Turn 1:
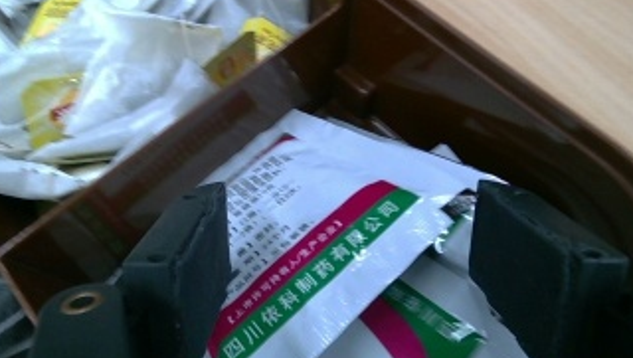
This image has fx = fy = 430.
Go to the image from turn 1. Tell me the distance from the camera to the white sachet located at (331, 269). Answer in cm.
10.4 centimetres
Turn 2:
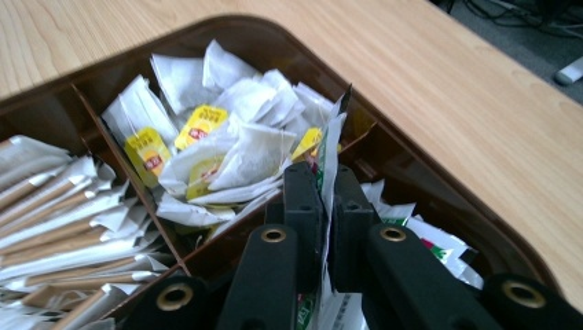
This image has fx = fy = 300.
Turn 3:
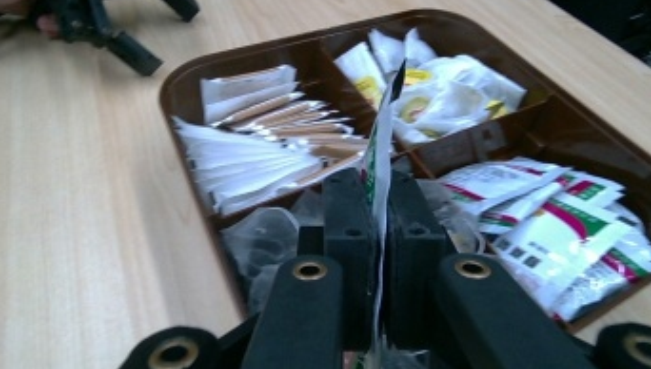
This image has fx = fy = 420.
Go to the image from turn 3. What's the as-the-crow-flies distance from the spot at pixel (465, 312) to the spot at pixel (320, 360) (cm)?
2.3 centimetres
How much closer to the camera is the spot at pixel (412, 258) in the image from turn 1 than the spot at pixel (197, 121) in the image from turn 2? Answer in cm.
7.8 centimetres
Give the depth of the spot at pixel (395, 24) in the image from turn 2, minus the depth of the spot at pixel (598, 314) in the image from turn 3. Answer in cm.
11.6 centimetres
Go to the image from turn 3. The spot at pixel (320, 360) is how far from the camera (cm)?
5.3 centimetres
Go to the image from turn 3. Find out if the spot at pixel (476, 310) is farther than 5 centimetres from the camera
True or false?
true
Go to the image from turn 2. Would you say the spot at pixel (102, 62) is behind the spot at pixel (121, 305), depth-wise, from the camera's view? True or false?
true
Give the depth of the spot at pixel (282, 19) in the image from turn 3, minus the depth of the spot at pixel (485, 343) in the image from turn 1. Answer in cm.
34.0 centimetres
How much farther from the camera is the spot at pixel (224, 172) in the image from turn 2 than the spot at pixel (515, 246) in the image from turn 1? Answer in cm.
8.5 centimetres
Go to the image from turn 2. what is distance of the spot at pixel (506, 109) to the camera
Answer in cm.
26.1 centimetres
